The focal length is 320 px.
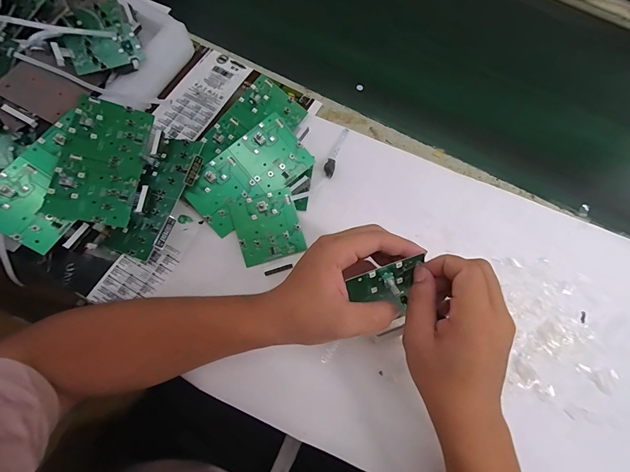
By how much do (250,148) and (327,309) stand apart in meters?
0.232

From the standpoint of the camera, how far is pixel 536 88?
71.4 cm

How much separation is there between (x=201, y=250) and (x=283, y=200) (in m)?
0.115

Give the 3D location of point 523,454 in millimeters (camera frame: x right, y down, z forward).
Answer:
(216, 227, 335)

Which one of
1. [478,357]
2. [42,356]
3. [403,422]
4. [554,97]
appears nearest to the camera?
[478,357]

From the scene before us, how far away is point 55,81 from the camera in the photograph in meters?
0.388

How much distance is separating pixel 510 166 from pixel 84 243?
88.0cm

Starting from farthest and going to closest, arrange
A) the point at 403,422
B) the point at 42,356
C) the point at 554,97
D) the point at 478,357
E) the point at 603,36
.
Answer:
the point at 554,97
the point at 603,36
the point at 403,422
the point at 42,356
the point at 478,357

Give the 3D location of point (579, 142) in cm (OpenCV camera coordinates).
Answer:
(58.0, -20.5, 71.0)

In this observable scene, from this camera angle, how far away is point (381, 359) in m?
0.349

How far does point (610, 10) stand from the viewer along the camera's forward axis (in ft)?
1.823

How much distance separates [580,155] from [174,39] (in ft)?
2.721

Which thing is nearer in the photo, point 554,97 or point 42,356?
point 42,356

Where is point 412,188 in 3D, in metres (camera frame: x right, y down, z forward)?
(0.128, -0.062, 0.427)

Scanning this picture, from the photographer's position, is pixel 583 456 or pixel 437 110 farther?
pixel 437 110

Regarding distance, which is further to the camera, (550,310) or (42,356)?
(550,310)

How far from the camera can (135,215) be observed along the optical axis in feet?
1.222

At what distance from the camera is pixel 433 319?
26.4cm

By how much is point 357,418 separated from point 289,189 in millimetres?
261

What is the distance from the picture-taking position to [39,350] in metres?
0.277

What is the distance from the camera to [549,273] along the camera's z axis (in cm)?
39.6

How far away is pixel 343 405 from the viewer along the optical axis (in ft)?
1.108

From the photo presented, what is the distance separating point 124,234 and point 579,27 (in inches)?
34.41
